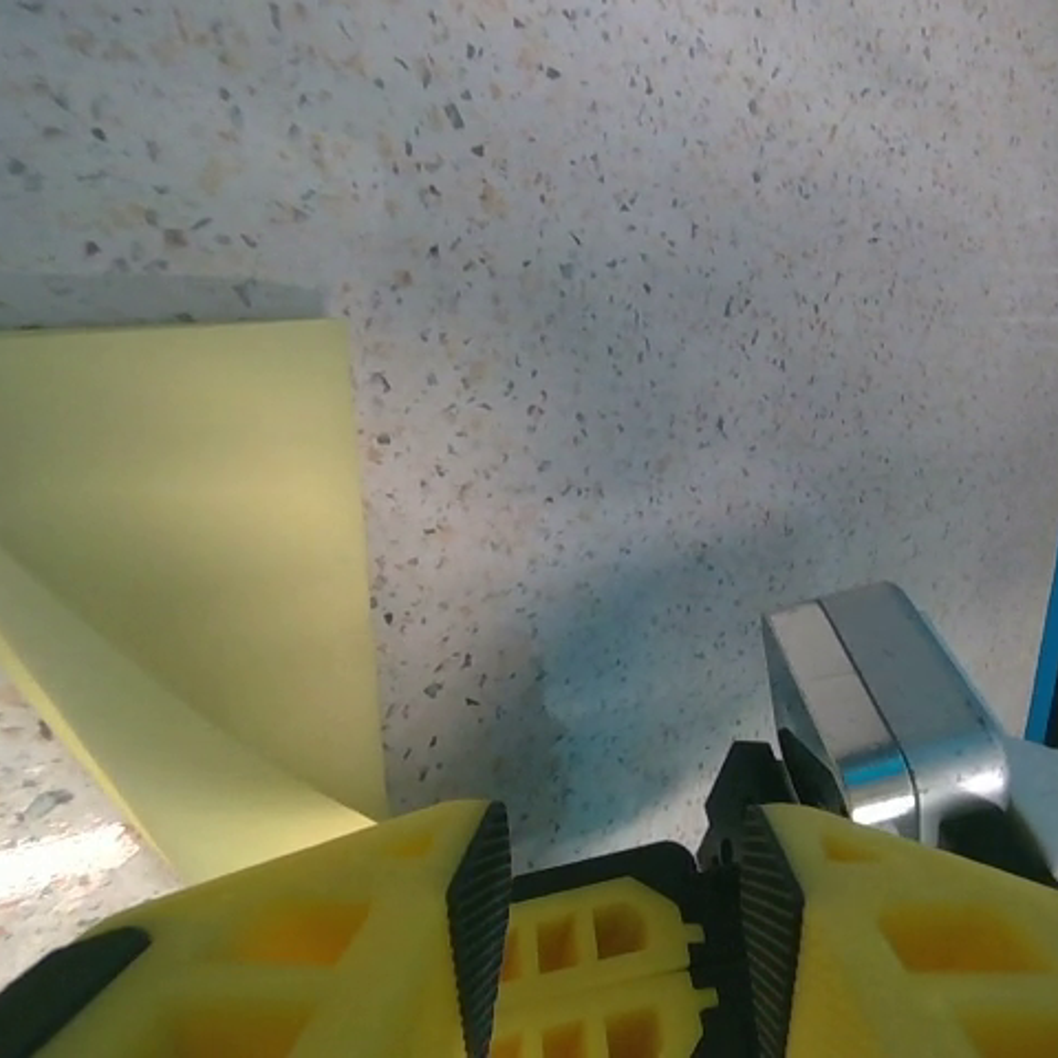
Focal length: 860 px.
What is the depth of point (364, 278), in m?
0.15
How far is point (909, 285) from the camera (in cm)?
31.8
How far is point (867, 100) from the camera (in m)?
0.27
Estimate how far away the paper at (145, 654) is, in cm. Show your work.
Actual span ≈ 8.4 cm
Endpoints: (120, 332), (161, 850)
Span in the image = sqrt((161 - 120)^2 + (850 - 332)^2) = 520 px
Depth = focal length * actual span / span in the image = 860 * 8.4 / 520 = 13.9 cm
